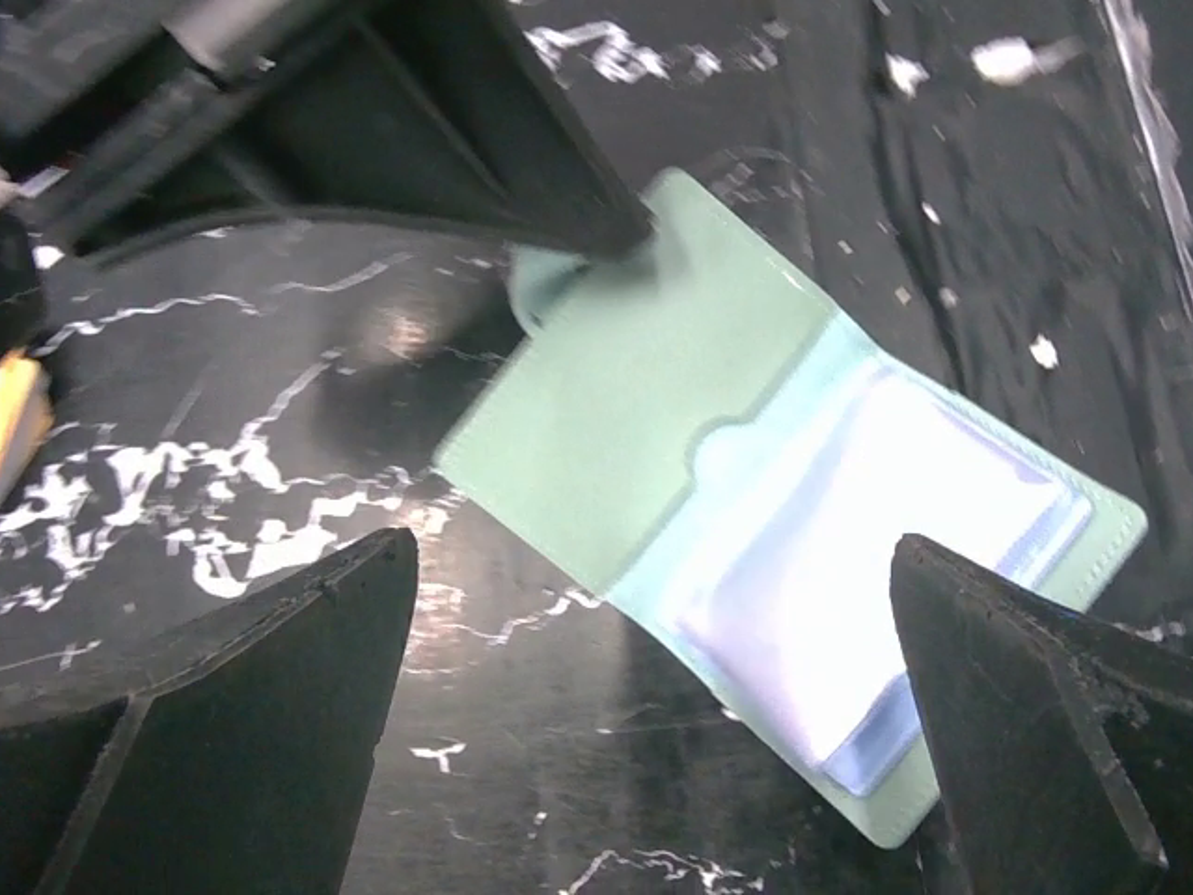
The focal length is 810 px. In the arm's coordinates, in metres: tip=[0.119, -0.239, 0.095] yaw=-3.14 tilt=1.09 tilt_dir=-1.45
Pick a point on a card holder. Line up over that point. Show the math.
Card holder: pixel (701, 442)
Spot straight below the gripper: (709, 571)
Error right in the picture ≈ -0.001 m
Error up in the picture ≈ 0.035 m
Picture right, in the arm's axes = (cos(yaw), sin(yaw)) = (cos(-3.14), sin(-3.14)) = (-1.000, -0.002)
Picture up, in the arm's axes = (-sin(yaw), cos(yaw)) = (0.002, -1.000)
Move = error right * picture right + error up * picture up = -0.001 * (-1.000, -0.002) + 0.035 * (0.002, -1.000) = (0.001, -0.035) m
New position = tip + move = (0.119, -0.239) + (0.001, -0.035) = (0.120, -0.274) m
Distance to move = sqrt(0.001^2 + (-0.035)^2) = 0.035 m
Lined up to begin with (within 0.02 m)? 0.035 >= 0.02, so no
